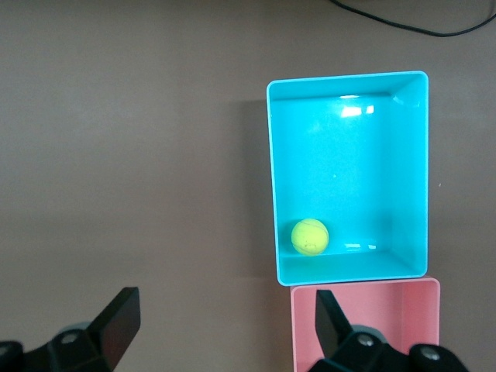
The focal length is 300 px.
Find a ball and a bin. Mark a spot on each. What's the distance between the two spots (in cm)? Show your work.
Ball: pixel (309, 236), depth ≈ 51.1 cm
Bin: pixel (411, 155), depth ≈ 49.3 cm
Gap in the image plane ≈ 21.4 cm
Depth gap = 51.1 − 49.3 = 1.8 cm
Distance = √(gap in the image plane² + depth gap²) = √(21.4² + 1.8²) = 21.5 cm
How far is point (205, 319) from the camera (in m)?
0.59
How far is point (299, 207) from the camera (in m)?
0.57
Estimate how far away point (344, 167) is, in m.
0.56
